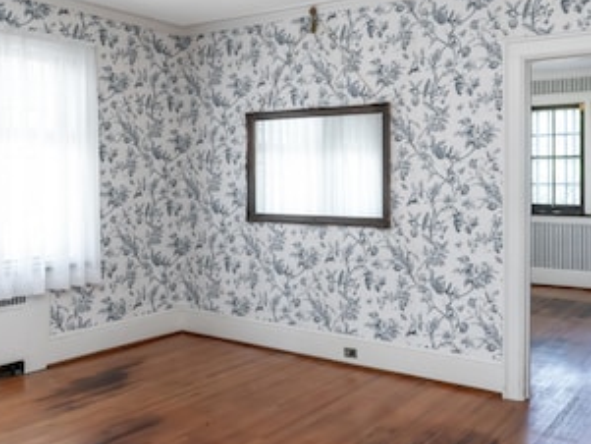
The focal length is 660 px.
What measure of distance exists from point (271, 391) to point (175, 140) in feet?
8.18

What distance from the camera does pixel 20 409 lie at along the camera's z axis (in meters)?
4.08

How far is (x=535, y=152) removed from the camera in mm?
8045

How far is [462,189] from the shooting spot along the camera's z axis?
4244mm

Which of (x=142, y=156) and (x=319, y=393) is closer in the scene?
(x=319, y=393)

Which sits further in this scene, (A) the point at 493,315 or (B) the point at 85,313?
(B) the point at 85,313

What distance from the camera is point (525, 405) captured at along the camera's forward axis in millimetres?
3904

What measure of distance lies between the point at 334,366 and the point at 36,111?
279cm

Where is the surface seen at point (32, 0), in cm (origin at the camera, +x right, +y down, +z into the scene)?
(-182, -155, 469)

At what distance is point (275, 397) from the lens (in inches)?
164

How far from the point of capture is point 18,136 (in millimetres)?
4628

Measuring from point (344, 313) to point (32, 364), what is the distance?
87.9 inches

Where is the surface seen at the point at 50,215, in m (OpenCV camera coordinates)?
(-1.73, -0.05, 4.83)

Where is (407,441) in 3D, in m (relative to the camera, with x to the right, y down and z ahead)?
(0.59, 1.14, 3.44)

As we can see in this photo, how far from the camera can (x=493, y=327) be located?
4.14 m

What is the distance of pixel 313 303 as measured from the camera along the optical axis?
508 centimetres

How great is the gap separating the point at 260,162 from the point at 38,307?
1957mm

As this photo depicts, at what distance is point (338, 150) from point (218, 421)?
2116mm

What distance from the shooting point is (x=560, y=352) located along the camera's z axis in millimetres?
5000

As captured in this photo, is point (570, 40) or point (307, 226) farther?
point (307, 226)

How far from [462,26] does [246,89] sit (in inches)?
76.5
